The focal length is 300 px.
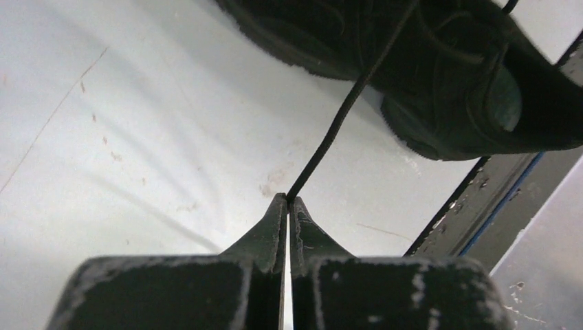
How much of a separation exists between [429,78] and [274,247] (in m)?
0.141

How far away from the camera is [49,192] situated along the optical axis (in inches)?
7.45

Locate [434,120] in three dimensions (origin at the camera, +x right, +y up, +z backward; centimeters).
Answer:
(9.7, 3.1, -20.4)

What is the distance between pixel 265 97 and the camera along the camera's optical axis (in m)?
0.222

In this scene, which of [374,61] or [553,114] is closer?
[374,61]

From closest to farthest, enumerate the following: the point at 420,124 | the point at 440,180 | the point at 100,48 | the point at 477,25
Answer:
the point at 477,25 → the point at 100,48 → the point at 420,124 → the point at 440,180

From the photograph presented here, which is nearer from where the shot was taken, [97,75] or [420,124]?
[97,75]

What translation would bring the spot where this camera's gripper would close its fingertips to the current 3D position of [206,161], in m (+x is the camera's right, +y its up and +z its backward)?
(-0.062, 0.020, -0.069)

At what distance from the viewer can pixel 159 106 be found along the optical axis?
7.85 inches

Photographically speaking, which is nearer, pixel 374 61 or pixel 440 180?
pixel 374 61

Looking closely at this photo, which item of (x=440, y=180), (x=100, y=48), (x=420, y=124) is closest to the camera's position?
(x=100, y=48)

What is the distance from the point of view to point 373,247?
29.1 centimetres

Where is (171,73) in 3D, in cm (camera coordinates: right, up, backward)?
(-8.2, 6.1, -19.7)

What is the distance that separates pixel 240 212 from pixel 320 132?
0.091 metres

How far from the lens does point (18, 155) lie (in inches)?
7.06

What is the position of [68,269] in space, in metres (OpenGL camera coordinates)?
(-0.157, -0.072, -0.204)

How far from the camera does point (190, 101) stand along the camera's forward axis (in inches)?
8.08

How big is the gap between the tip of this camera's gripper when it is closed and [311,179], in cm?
10.4

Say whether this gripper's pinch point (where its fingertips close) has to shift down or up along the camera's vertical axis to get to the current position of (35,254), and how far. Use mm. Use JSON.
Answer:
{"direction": "down", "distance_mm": 41}

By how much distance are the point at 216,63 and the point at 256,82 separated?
3.1 cm

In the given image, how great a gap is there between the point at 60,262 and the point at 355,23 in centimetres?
24.4

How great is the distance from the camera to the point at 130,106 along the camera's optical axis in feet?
0.635

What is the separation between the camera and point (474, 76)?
16.1 centimetres

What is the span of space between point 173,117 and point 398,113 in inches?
6.80

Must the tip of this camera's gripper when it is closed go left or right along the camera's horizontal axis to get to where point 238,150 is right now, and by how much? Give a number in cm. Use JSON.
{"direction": "left", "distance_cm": 4.0}

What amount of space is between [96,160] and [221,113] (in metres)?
0.088

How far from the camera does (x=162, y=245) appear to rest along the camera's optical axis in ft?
0.727
